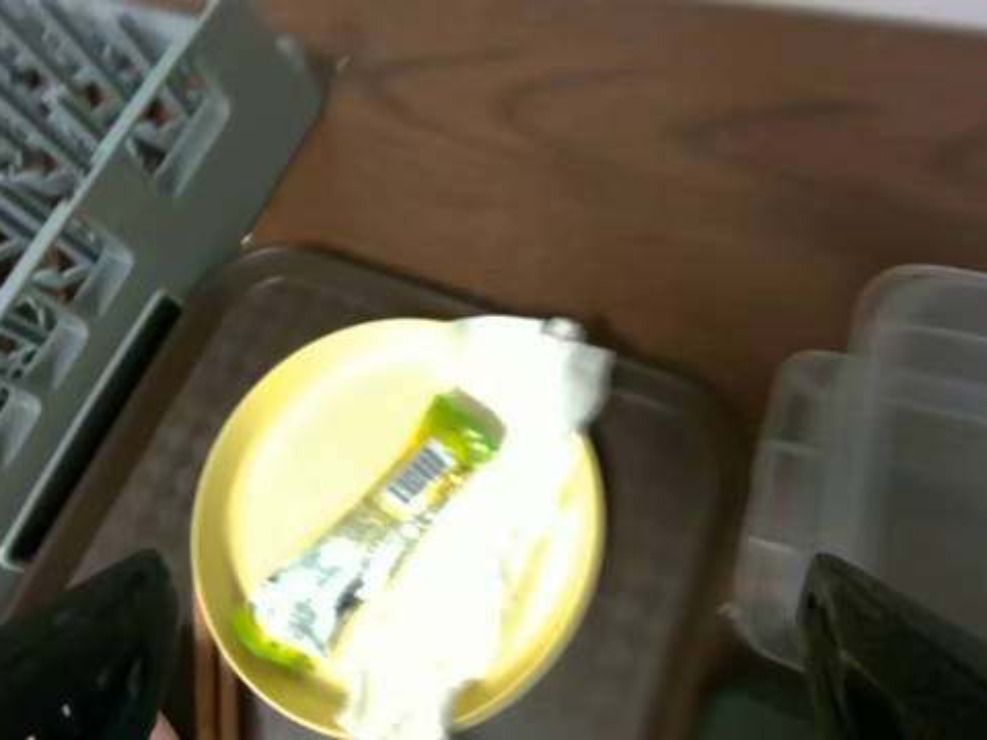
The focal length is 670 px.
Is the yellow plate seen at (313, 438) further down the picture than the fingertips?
No.
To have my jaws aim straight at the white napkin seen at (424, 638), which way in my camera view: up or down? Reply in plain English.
Down in the wrist-cam view.
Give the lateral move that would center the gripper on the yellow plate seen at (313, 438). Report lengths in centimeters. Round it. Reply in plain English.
Should be 8 cm to the left.
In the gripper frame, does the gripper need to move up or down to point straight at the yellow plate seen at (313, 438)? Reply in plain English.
Move the gripper down.
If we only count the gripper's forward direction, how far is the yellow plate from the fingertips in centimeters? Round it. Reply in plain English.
Approximately 22 cm.
